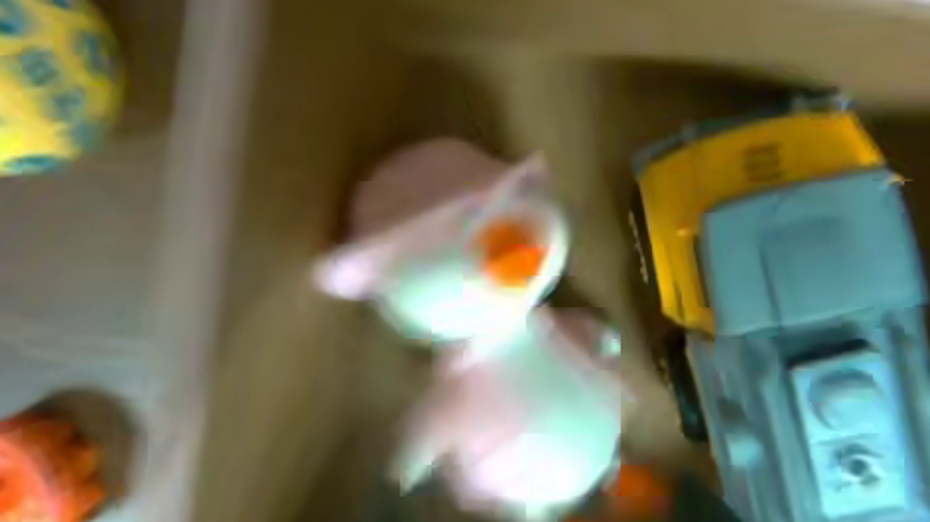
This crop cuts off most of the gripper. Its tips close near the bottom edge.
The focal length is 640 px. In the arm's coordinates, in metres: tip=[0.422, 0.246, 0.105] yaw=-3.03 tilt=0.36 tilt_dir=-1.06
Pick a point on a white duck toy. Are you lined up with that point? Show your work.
White duck toy: at (489, 383)
Spot straight below the gripper: (560, 392)
Gap right in the image ≈ -0.018 m
Gap up in the image ≈ 0.002 m
Image right, in the arm's axes = (cos(yaw), sin(yaw)) = (cos(-3.03), sin(-3.03)) = (-0.994, -0.111)
Image up, in the arm's axes = (-sin(yaw), cos(yaw)) = (0.111, -0.994)
Move = gap right × image right + gap up × image up = -0.018 × (-0.994, -0.111) + 0.002 × (0.111, -0.994) = (0.018, 0.000) m
Goal = tip + move = (0.422, 0.246) + (0.018, 0.000) = (0.440, 0.246) m
Distance to move = √(0.018² + 0.000²) = 0.018 m
Lined up (within 0.02 m)? 0.018 < 0.02, so yes
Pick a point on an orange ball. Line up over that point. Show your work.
Orange ball: at (12, 487)
Spot straight below the gripper: (560, 392)
Gap right in the image ≈ -0.191 m
Gap up in the image ≈ -0.050 m
Image right, in the arm's axes = (cos(yaw), sin(yaw)) = (cos(-3.03), sin(-3.03)) = (-0.994, -0.111)
Image up, in the arm's axes = (-sin(yaw), cos(yaw)) = (0.111, -0.994)
Move = gap right × image right + gap up × image up = -0.191 × (-0.994, -0.111) + (-0.050) × (0.111, -0.994) = (0.184, 0.071) m
Goal = tip + move = (0.422, 0.246) + (0.184, 0.071) = (0.606, 0.317) m
Distance to move = √(0.184² + 0.071²) = 0.197 m
Lined up before moving (within 0.02 m)? 0.197 ≥ 0.02, so no
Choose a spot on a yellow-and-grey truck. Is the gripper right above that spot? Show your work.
Yellow-and-grey truck: at (812, 326)
Spot straight below the gripper: (560, 392)
Gap right in the image ≈ 0.052 m
Gap up in the image ≈ 0.023 m
Image right, in the arm's axes = (cos(yaw), sin(yaw)) = (cos(-3.03), sin(-3.03)) = (-0.994, -0.111)
Image up, in the arm's axes = (-sin(yaw), cos(yaw)) = (0.111, -0.994)
Move = gap right × image right + gap up × image up = 0.052 × (-0.994, -0.111) + 0.023 × (0.111, -0.994) = (-0.049, -0.029) m
Goal = tip + move = (0.422, 0.246) + (-0.049, -0.029) = (0.373, 0.217) m
Distance to move = √((-0.049)² + (-0.029)²) = 0.057 m
Lined up (within 0.02 m)? 0.057 ≥ 0.02, so no
